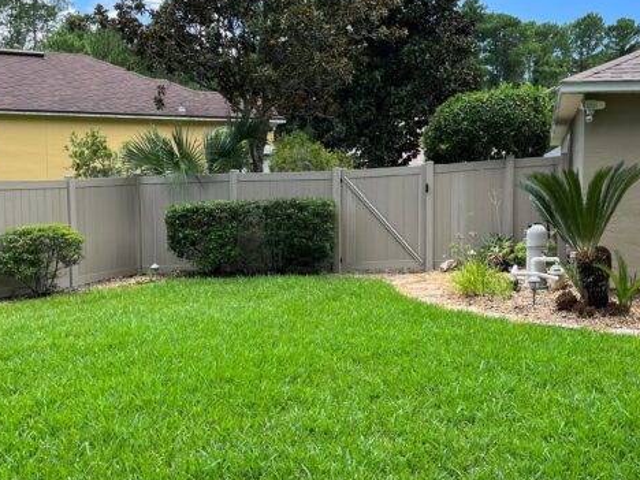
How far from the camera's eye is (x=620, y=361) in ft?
17.9

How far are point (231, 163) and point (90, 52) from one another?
69.4ft

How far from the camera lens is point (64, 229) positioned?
34.6 feet

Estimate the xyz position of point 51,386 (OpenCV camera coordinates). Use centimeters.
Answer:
(-182, 100, 525)

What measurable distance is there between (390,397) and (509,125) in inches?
401

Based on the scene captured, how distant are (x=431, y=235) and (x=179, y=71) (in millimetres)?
6452

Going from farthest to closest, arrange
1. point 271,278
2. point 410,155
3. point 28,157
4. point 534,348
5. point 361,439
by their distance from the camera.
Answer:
point 410,155, point 28,157, point 271,278, point 534,348, point 361,439

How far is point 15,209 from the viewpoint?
10.6 meters

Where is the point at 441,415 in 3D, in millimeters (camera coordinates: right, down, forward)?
(719, 1038, 4394)

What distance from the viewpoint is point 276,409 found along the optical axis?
15.1 feet

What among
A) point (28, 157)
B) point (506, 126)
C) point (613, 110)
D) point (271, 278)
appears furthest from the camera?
point (28, 157)

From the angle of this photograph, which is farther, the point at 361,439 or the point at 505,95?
the point at 505,95

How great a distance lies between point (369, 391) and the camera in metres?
4.90

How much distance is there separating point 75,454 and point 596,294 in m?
5.49

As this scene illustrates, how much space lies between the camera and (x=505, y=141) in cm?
1417

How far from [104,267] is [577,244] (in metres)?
7.67

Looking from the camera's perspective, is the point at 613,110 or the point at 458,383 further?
the point at 613,110

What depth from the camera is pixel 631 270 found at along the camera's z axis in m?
8.68

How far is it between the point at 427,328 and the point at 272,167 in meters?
9.55

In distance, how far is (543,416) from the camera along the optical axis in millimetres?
4298

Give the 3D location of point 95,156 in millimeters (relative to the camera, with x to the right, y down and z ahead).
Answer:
(-4713, -1756, 16210)

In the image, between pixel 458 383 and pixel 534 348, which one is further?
pixel 534 348

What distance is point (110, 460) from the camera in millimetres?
3911
